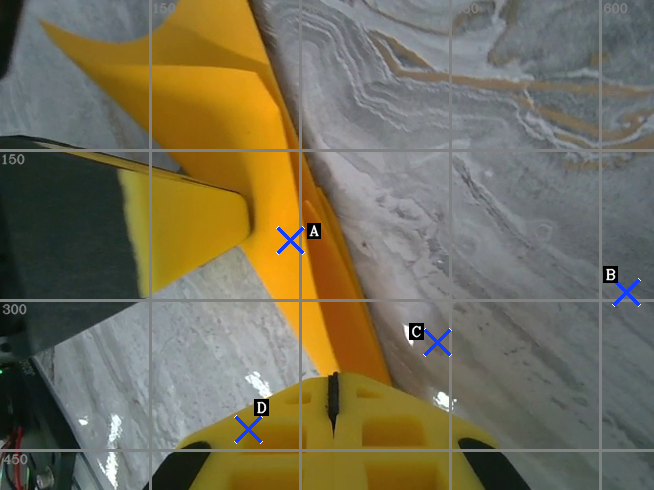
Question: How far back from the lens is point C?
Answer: 10.0 centimetres.

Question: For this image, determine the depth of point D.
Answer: 6.9 centimetres.

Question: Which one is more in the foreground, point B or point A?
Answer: Point B.

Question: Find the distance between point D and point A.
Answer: 6.3 centimetres.

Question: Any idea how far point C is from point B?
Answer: 4.2 centimetres.

